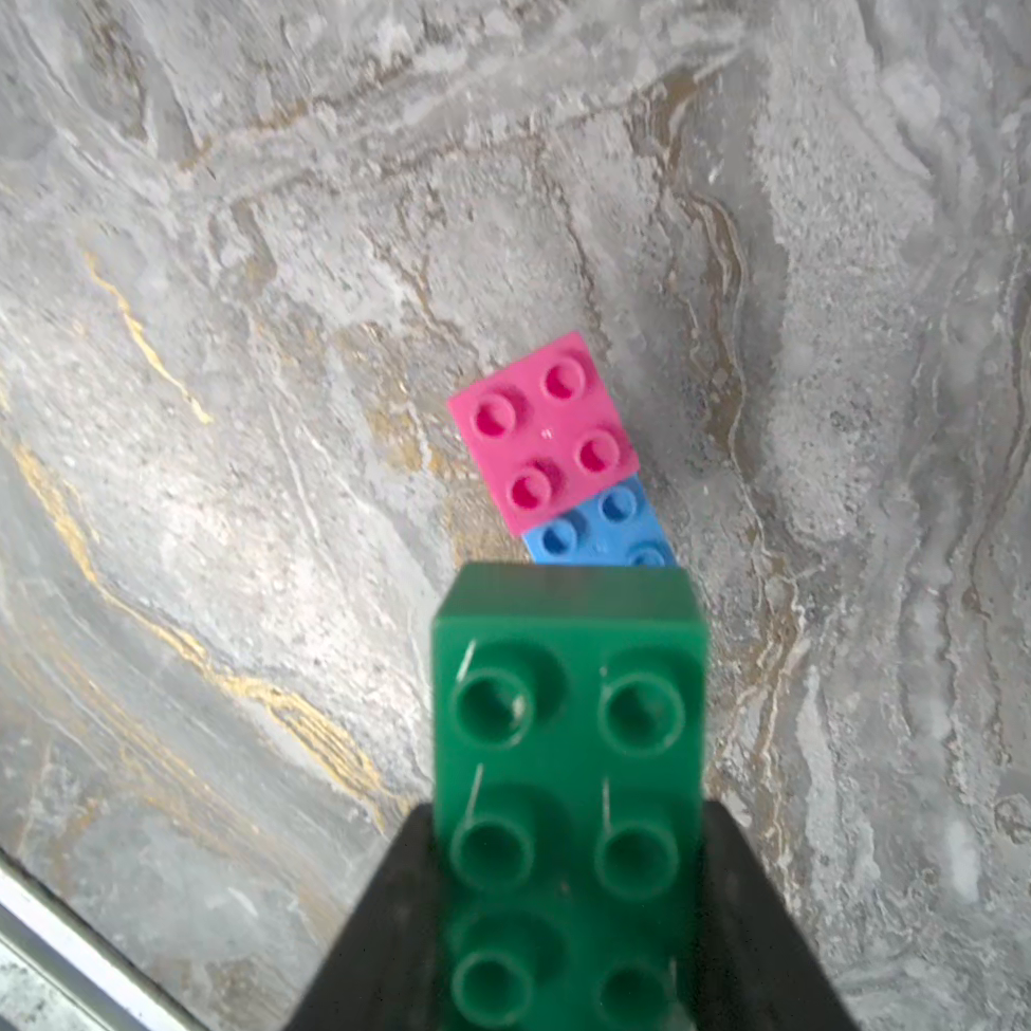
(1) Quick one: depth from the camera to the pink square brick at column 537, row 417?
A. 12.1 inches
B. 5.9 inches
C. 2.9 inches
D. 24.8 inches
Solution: B. 5.9 inches
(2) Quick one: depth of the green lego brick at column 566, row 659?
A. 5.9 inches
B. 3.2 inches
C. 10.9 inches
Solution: B. 3.2 inches
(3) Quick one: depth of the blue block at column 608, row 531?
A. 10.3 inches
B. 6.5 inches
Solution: B. 6.5 inches
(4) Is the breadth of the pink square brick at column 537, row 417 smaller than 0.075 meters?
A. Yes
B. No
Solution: A. Yes
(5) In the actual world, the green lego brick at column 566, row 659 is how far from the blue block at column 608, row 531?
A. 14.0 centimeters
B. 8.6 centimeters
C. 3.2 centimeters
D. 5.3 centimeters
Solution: B. 8.6 centimeters
